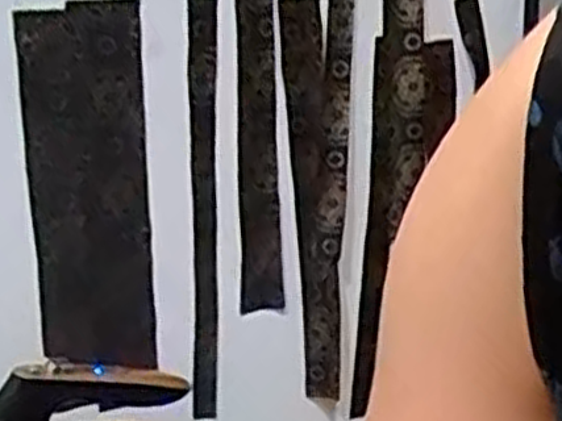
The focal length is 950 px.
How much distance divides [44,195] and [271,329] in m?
0.301

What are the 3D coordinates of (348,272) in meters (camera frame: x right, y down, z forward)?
(0.076, 0.071, 1.079)

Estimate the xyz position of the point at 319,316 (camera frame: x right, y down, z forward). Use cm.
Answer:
(4.3, 11.9, 106.6)

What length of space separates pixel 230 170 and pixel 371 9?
0.751 feet

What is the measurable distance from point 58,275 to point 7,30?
233 millimetres

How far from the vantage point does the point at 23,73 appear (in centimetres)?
89.0

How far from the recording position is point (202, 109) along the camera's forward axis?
0.974 metres

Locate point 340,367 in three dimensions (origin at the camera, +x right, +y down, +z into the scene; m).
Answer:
(0.069, 0.182, 1.100)

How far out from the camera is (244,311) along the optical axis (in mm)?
1038

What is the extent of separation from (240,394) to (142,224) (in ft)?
0.751

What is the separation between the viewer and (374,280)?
1.117 m

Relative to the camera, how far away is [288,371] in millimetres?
1081

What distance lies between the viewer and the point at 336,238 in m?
1.054

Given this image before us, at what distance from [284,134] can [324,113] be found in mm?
48

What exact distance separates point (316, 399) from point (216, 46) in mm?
423

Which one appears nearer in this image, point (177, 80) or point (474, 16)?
point (177, 80)

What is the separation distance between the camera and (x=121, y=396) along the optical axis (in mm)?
893

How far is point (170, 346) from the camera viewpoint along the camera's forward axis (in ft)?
3.292

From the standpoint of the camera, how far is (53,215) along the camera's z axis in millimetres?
911

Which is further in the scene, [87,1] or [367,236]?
[367,236]
